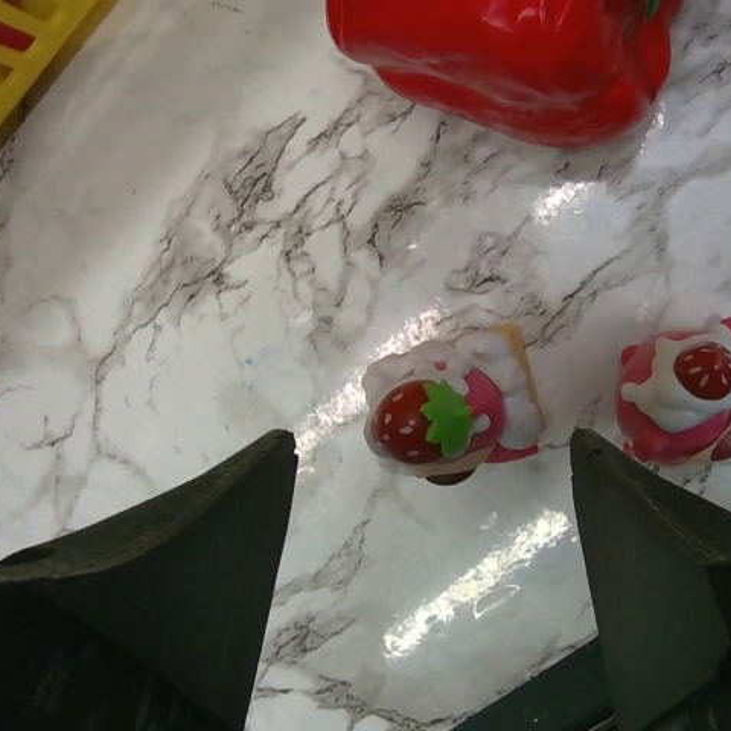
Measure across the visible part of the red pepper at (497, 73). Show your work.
Real span ≈ 8.2 cm
Opposite edges: (378, 73), (667, 73)
Span in pixels = 667 − 378 = 289 px
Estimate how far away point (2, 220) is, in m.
0.242
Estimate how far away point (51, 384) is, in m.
0.246
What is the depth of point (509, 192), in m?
0.196
